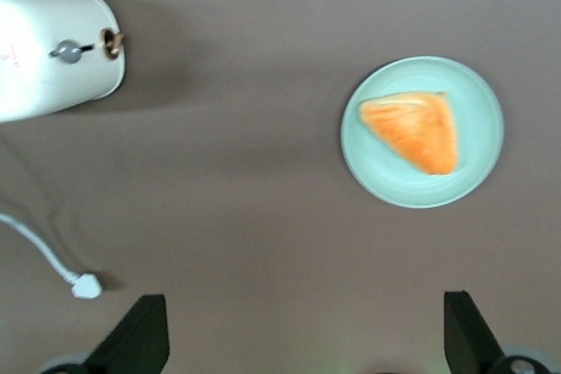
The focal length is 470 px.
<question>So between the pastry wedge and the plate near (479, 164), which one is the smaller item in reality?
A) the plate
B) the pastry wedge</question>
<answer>B</answer>
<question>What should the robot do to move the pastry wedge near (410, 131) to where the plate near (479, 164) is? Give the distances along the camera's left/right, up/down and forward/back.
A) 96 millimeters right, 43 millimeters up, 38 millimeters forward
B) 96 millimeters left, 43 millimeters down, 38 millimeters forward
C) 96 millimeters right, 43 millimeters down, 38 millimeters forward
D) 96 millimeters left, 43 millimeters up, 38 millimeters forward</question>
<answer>C</answer>
